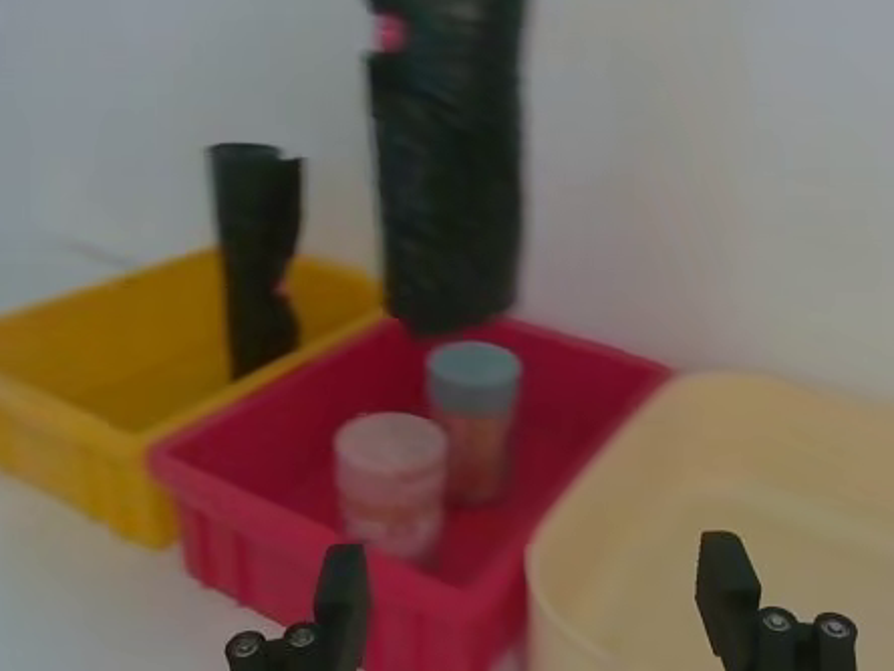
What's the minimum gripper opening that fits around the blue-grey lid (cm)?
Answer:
4.8
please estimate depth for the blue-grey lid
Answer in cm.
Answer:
41.8
